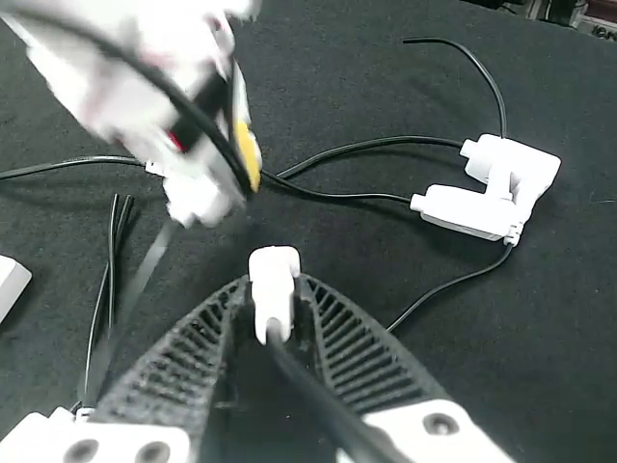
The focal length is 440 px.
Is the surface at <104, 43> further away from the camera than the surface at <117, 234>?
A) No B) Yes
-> A
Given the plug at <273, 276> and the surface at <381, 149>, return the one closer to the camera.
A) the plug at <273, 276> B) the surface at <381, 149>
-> A
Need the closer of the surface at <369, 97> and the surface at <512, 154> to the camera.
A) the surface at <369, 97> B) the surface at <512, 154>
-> B
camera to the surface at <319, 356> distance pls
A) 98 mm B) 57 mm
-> A
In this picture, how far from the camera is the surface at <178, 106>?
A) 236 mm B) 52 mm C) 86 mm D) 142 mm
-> D
